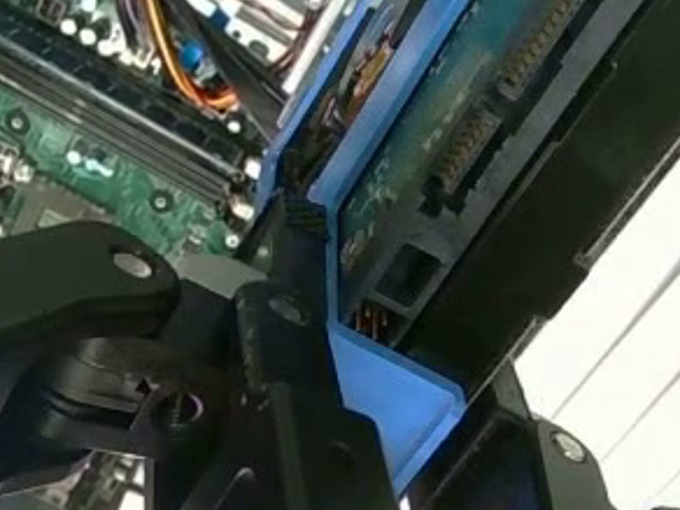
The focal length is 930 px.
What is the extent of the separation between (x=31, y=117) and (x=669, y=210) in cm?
30.8

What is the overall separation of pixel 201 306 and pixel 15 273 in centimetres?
2.8

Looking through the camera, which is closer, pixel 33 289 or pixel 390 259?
pixel 33 289

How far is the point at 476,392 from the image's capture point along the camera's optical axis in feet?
0.428

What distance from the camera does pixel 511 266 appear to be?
4.85 inches

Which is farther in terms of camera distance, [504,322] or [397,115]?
[397,115]

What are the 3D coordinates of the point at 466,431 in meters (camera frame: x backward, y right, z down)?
(-0.134, 0.019, 0.026)

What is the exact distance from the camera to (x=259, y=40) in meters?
0.370

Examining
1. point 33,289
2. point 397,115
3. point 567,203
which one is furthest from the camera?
point 397,115

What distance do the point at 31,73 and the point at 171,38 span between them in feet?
0.271

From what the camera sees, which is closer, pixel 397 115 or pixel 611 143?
pixel 611 143

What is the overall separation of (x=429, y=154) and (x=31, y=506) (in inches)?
16.17

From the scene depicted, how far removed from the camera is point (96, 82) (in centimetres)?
40.7

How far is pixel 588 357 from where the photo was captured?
49.0 centimetres

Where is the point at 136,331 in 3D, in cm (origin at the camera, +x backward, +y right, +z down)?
(-11.2, -2.5, 0.9)

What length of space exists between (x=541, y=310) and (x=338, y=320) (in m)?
0.028

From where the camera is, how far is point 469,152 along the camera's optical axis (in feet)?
0.402

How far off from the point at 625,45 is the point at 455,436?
0.059m

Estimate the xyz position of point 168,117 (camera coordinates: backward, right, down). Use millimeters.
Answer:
(-415, -76, -60)

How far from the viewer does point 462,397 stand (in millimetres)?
124

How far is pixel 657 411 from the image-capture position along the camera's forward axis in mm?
501

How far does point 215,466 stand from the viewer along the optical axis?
0.105 m

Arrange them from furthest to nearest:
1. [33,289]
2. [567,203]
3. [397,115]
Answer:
[397,115] > [567,203] > [33,289]
